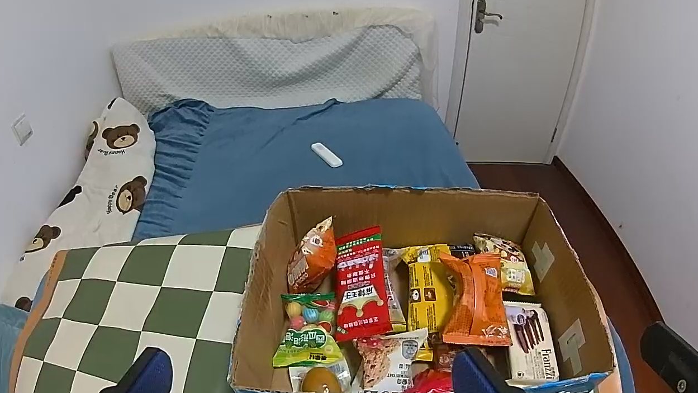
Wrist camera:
Operator: To bring the orange bag located at (476, 320) to the red spicy-strip packet located at (362, 315), should the robot move it toward the left or the right side of the image?
Robot: Left.
Operator: Image-space vertical direction of the cardboard box located at (412, 216) relative to the red spicy-strip packet located at (362, 315): up or down?
Robot: Up.
Operator: Is the red spicy-strip packet located at (362, 315) skinnier than 6.7 centimeters? Reply YES or NO.
Robot: YES.
Operator: For moving the orange bag located at (476, 320) to the cardboard box located at (412, 216), state the direction in the image: up or down.
Robot: Up.
